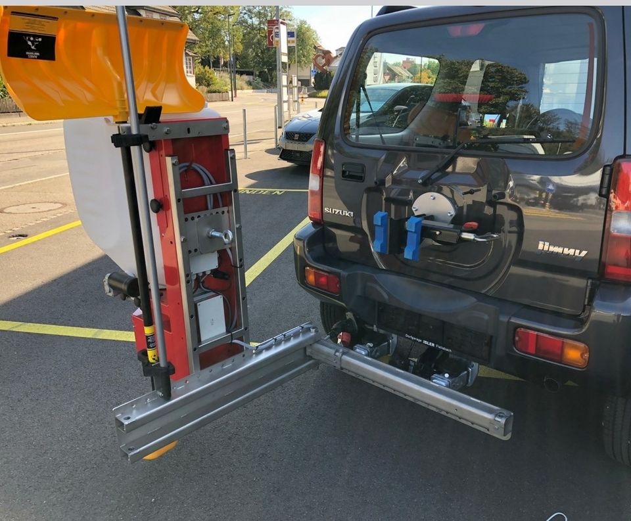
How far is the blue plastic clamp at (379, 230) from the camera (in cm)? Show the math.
Edge pixels: (381, 211), (380, 253)
True span ≈ 21.5 cm
Apparent span = √((381 − 380)² + (253 − 211)²) = 42 px
Focal length ≈ 540 px
Distance = focal length × true span ÷ apparent span = 540 × 21.5 ÷ 42 = 276.4 cm
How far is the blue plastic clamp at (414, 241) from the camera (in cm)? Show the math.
Edge pixels: (414, 216), (411, 260)
True span ≈ 21.3 cm
Apparent span = √((414 − 411)² + (260 − 216)²) = 44 px
Distance = focal length × true span ÷ apparent span = 540 × 21.3 ÷ 44 = 261.4 cm
